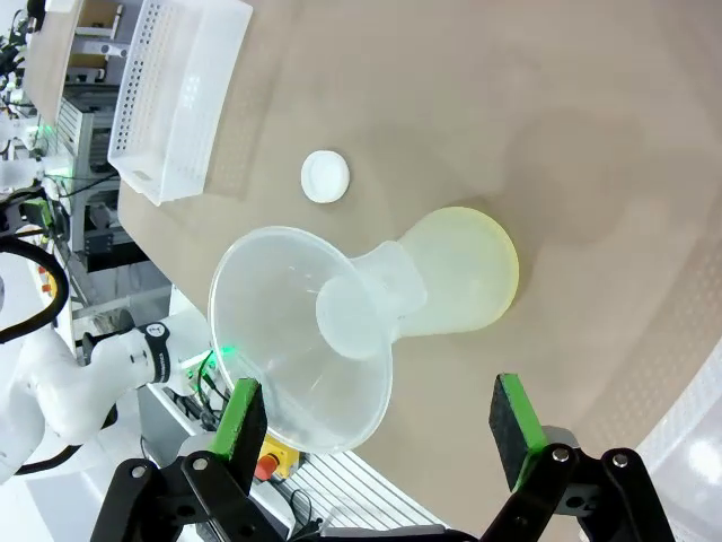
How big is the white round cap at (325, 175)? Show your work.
True span ~ 5.3 cm
Edge pixels: (325, 150), (325, 202)
Span in pixels = 202 - 150 = 52 px
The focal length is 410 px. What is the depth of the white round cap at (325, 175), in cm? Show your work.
Depth = focal length * true span / span in pixels = 410 * 5.3 / 52 = 41.8 cm
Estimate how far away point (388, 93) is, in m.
0.356
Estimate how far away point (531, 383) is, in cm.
32.7
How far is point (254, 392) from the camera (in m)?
0.142
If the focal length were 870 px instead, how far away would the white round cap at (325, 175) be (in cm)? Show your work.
Depth = focal length * true span / span in pixels = 870 * 5.3 / 52 = 88.7 cm
